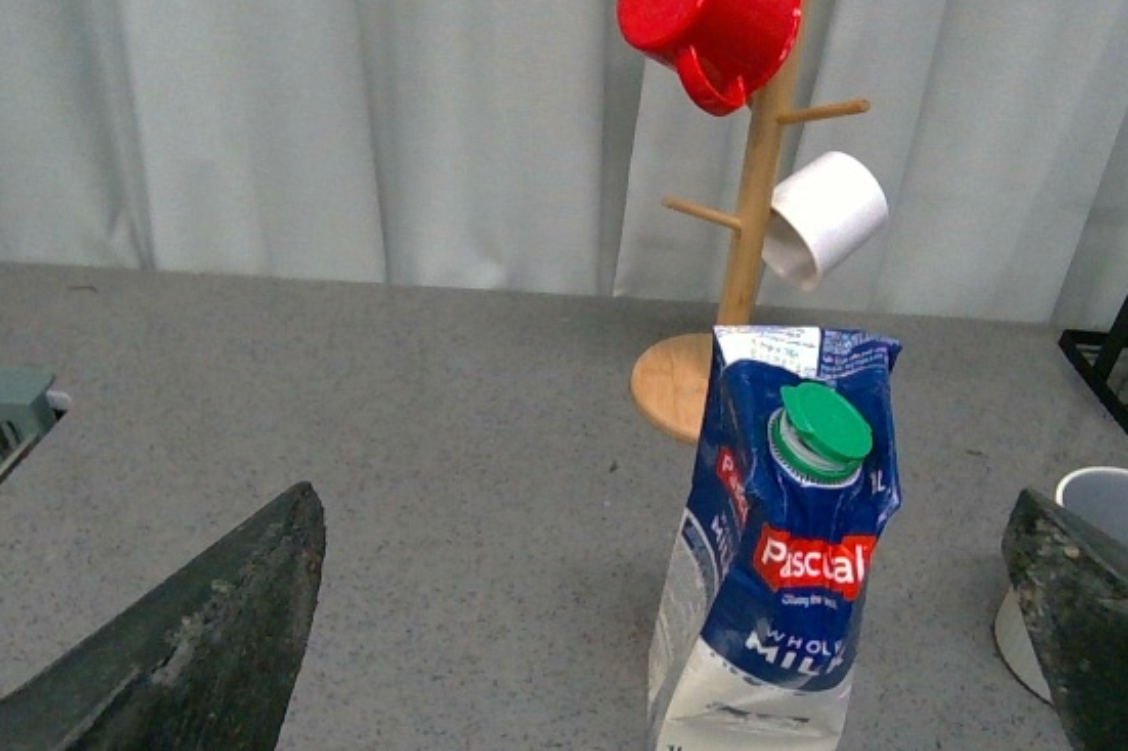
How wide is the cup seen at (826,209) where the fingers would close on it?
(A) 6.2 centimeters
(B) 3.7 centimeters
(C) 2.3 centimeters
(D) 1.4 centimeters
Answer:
(A)
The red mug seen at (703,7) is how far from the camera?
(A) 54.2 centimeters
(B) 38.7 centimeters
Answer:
(B)
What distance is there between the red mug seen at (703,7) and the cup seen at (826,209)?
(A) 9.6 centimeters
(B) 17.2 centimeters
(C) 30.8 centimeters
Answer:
(B)
